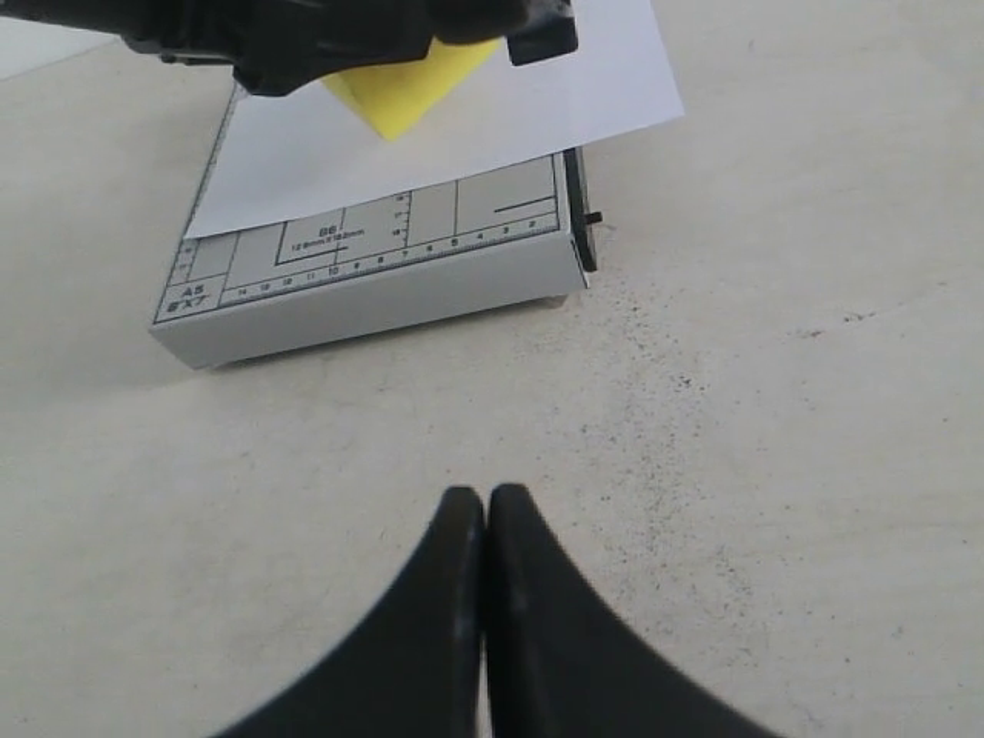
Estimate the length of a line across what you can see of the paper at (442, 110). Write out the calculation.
True size ≈ 21.3 cm
Opposite edges: (212, 175), (663, 49)
Apparent size = √((663 − 212)² + (175 − 49)²) = 468 px
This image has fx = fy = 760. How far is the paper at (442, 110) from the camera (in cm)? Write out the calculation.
Distance from the camera = focal length × true size / apparent size = 760 × 21.3 / 468 = 34.6 cm
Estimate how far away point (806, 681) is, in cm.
19.5
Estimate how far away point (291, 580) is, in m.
0.262
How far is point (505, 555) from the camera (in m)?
0.093
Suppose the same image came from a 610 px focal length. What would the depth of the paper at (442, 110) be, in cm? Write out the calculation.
Distance from the camera = focal length × true size / apparent size = 610 × 21.3 / 468 = 27.8 cm
